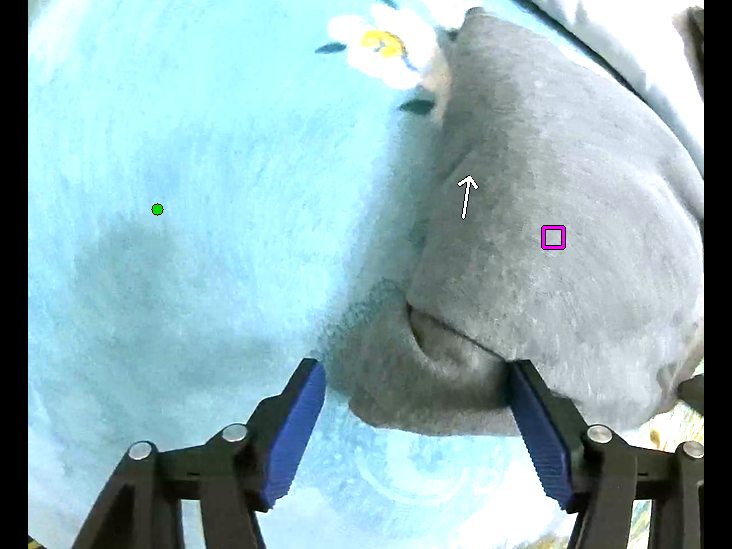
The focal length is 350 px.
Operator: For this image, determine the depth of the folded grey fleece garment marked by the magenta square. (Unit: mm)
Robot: 109
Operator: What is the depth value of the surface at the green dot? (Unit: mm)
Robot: 132
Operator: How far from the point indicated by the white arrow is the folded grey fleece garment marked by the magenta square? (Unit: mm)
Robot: 38
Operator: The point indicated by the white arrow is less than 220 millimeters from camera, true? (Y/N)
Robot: Y
